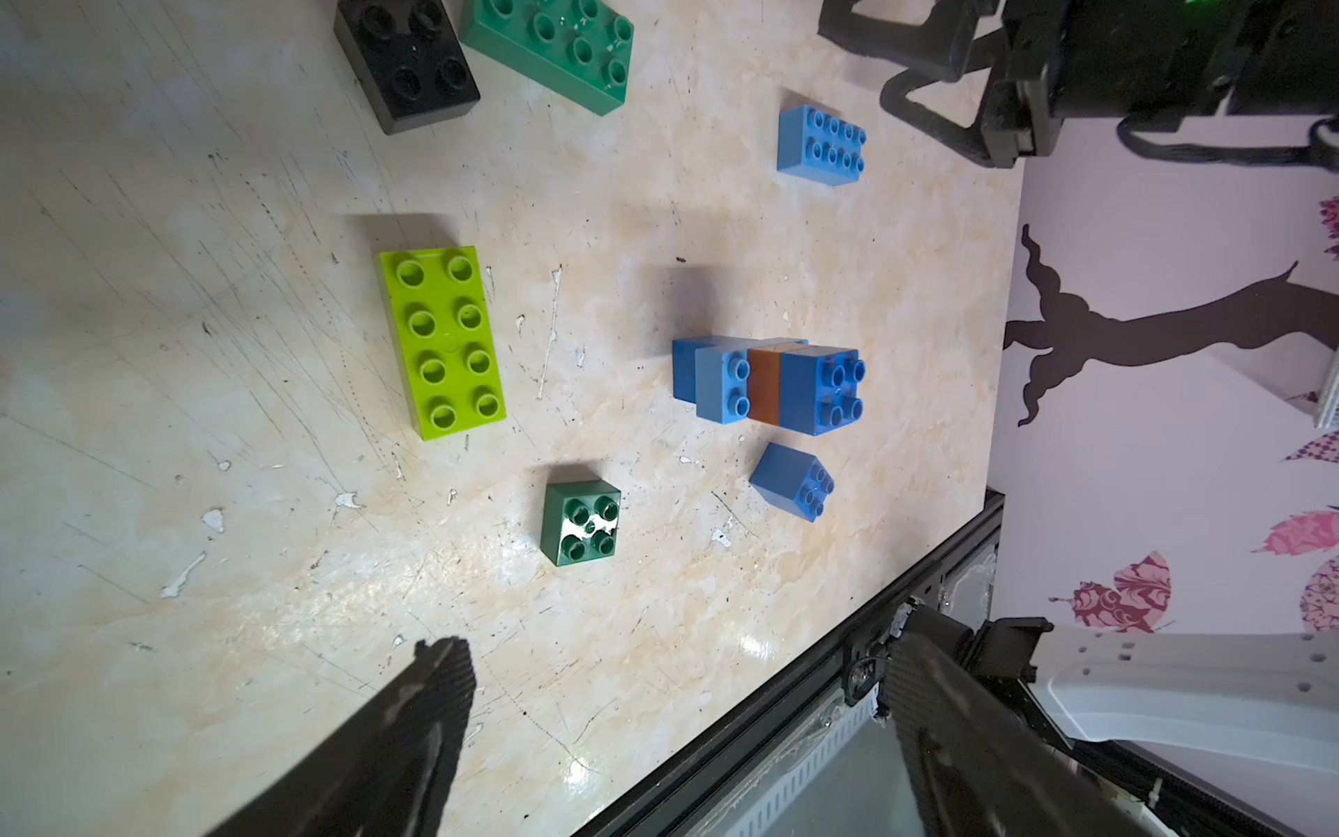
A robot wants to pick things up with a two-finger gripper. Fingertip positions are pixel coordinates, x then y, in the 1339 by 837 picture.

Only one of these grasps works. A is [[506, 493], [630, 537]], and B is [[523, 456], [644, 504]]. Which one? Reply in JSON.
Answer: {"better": "A", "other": "slips"}

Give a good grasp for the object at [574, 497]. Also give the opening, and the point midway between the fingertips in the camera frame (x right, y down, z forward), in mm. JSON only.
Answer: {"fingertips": [[524, 522], [621, 511]], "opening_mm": 53, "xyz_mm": [-49, 53, 233]}

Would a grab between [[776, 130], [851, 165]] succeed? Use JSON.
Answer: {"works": true}

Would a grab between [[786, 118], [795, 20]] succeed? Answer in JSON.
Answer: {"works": false, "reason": "finger_hits_object"}

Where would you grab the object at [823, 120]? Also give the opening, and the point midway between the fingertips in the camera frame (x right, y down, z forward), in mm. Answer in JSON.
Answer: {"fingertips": [[833, 219], [836, 93]], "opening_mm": 75, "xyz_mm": [110, -157, 321]}

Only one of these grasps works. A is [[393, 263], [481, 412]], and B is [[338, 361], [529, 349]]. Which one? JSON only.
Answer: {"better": "B", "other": "too_narrow"}

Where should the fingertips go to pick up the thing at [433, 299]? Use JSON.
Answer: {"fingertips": [[359, 355], [508, 330]]}

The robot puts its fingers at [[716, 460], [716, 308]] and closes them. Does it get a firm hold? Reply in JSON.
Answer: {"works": false, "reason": "misses"}

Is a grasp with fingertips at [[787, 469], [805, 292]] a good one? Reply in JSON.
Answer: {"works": true}

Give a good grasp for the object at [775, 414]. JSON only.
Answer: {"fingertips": [[778, 446], [781, 322]]}

